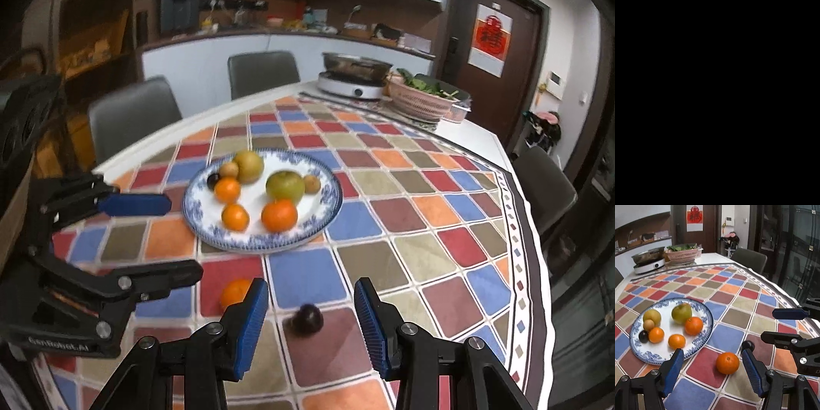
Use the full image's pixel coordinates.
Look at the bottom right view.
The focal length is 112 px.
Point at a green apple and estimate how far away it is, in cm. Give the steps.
Position in the image: (681, 313)
Endpoints: (674, 321), (689, 304)
Span in the image = √((689 − 674)² + (321 − 304)²) = 23 px
Real span ≈ 5.3 cm
Depth = focal length × real span ÷ span in the image = 112 × 5.3 ÷ 23 = 25.8 cm
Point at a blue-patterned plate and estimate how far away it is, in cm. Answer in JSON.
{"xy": [692, 346], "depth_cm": 21.2}
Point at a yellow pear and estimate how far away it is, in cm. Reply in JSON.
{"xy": [652, 316], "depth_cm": 23.2}
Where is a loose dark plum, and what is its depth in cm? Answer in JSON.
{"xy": [748, 344], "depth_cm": 20.5}
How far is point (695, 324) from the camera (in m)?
0.23
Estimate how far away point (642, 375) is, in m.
0.17
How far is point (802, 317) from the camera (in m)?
0.12
